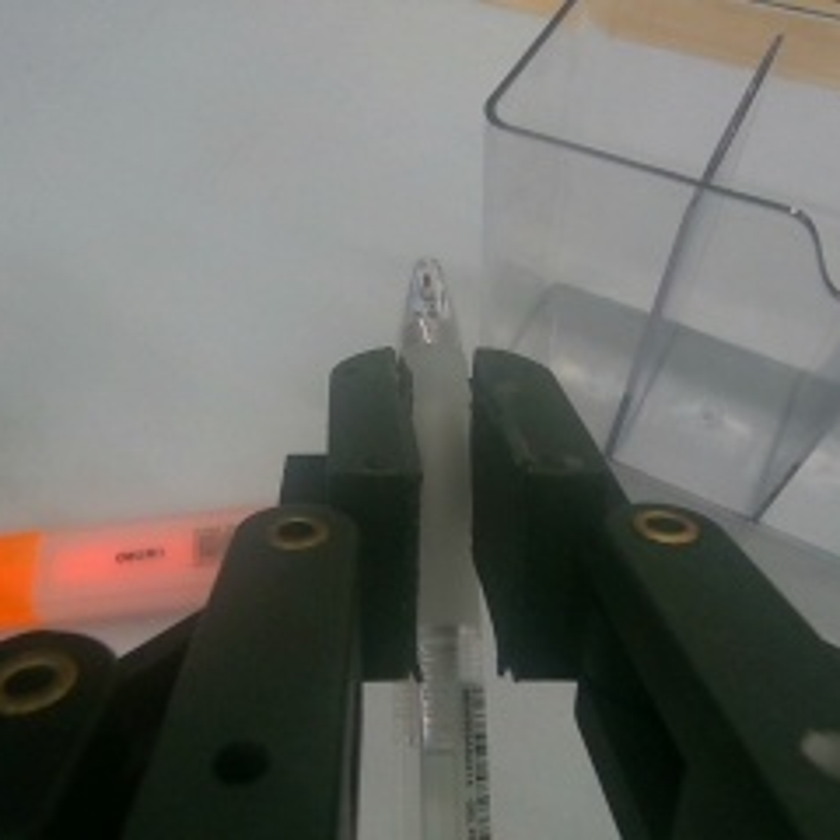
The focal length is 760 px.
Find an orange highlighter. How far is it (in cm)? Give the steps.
Position in the image: (33, 579)
Edge pixels: (66, 534), (76, 618)
Apparent size = sqrt((76 - 66)**2 + (618 - 534)**2) = 85 px
Physical size ~ 2.2 cm
Depth = focal length * physical size / apparent size = 760 * 2.2 / 85 = 19.7 cm
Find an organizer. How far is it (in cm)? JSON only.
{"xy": [806, 190], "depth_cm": 27.2}
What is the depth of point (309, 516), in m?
0.074
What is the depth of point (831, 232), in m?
0.260
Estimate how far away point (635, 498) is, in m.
0.211
